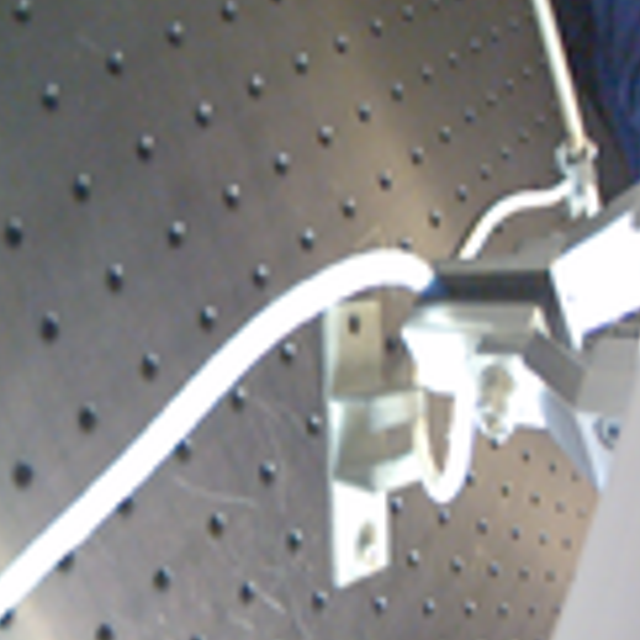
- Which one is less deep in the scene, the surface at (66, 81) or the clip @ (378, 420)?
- the surface at (66, 81)
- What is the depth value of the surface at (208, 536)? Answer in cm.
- 18.5 cm
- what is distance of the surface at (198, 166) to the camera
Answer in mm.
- 187 mm
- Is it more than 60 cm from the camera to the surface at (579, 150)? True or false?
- false
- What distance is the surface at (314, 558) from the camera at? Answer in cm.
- 21.2 cm
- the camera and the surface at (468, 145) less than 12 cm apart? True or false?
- false
